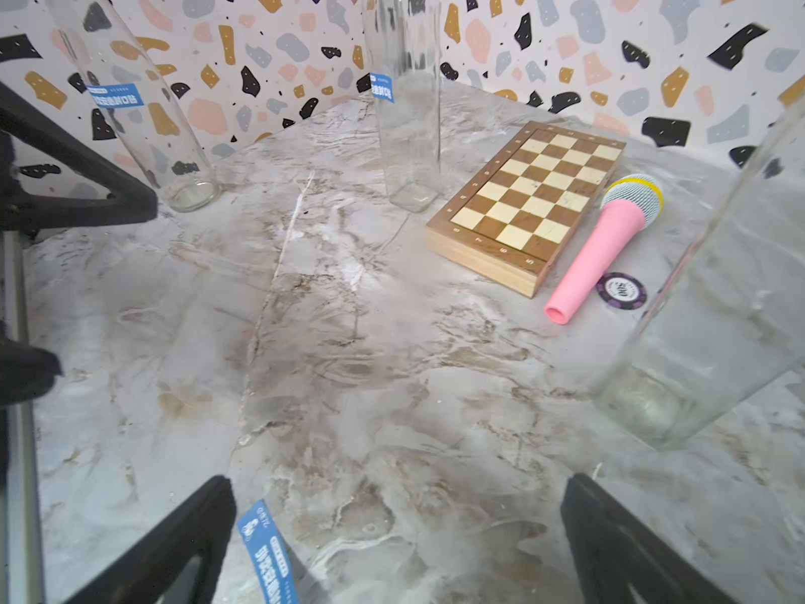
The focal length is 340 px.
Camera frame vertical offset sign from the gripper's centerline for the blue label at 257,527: down
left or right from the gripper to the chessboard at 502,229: right
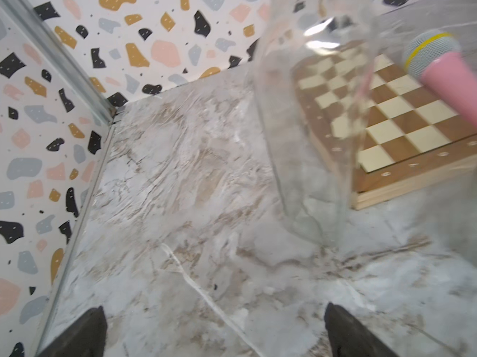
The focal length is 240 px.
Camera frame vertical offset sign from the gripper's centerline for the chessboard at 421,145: up
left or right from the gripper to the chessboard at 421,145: right
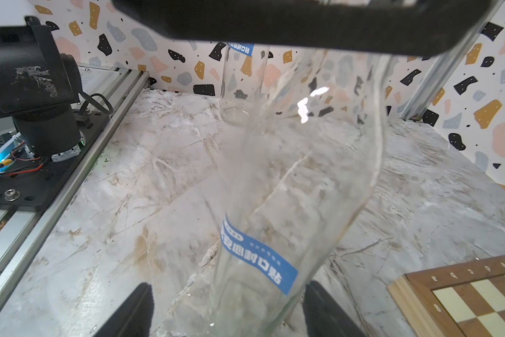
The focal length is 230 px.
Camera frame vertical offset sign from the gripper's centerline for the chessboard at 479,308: down
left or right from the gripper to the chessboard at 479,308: right
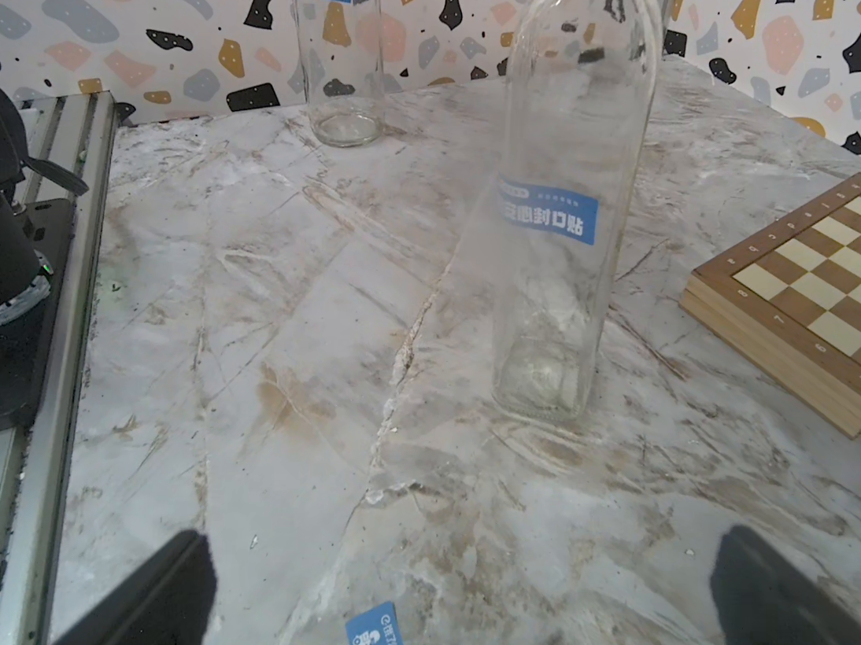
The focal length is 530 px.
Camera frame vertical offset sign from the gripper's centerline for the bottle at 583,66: up
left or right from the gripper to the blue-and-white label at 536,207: right
